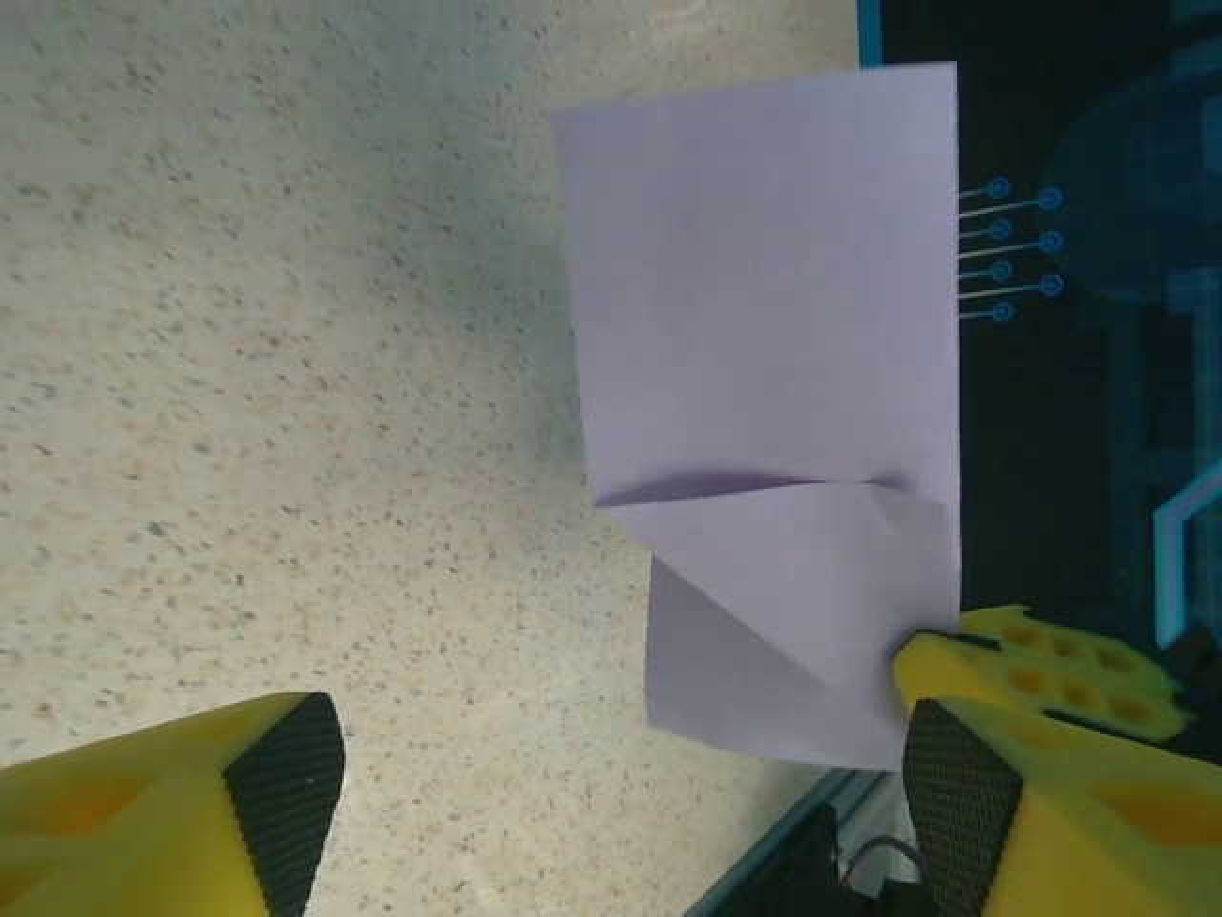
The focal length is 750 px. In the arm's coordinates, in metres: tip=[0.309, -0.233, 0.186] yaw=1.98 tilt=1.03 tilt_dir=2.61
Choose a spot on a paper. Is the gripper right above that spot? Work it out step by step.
Paper: pixel (766, 243)
Spot straight below the gripper: (103, 603)
Error right in the image ≈ 0.089 m
Error up in the image ≈ 0.091 m
Image right, in the arm's axes = (cos(yaw), sin(yaw)) = (cos(1.98), sin(1.98)) = (-0.398, 0.917)
Image up, in the arm's axes = (-sin(yaw), cos(yaw)) = (-0.917, -0.398)
Move = error right × image right + error up × image up = 0.089 × (-0.398, 0.917) + 0.091 × (-0.917, -0.398) = (-0.119, 0.045) m
Goal = tip + move = (0.309, -0.233) + (-0.119, 0.045) = (0.190, -0.188) m
Length of the move = √((-0.119)² + 0.045²) = 0.127 m
Lined up (within 0.02 m)? 0.127 ≥ 0.02, so no
